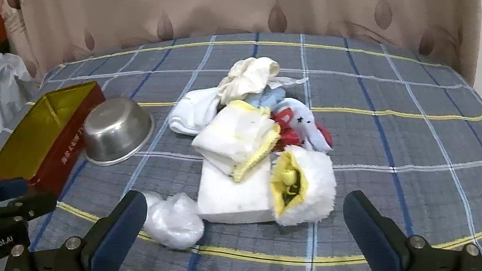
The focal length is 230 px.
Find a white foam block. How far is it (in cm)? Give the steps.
Location: (224, 199)
Opposite edges: (198, 192), (270, 189)
Size in the image = sqrt((270 - 198)^2 + (192 - 189)^2) = 72 px
Physical size ≈ 6.8 cm
Distance from the camera = focal length * physical size / size in the image = 230 * 6.8 / 72 = 21.7 cm
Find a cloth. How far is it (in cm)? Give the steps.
Location: (194, 111)
Opposite edges: (174, 131), (217, 89)
Size in the image = sqrt((217 - 174)^2 + (131 - 89)^2) = 60 px
Physical size ≈ 8.4 cm
Distance from the camera = focal length * physical size / size in the image = 230 * 8.4 / 60 = 32.2 cm
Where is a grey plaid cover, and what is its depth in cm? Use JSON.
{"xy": [418, 141], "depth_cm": 27.0}
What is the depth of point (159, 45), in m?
0.561
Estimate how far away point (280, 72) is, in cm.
42.1
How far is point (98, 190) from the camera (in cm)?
24.6
